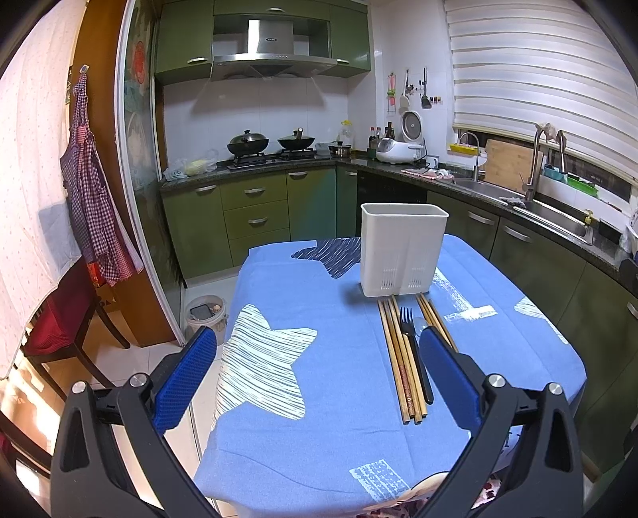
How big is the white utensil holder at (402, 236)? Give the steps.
Actual span ~ 16.4 cm
Edge pixels: (403, 294), (405, 203)
Span in pixels = sqrt((405 - 403)**2 + (294 - 203)**2) = 91 px
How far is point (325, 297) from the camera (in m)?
0.444
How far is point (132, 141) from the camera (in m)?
0.844
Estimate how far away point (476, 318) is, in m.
0.361
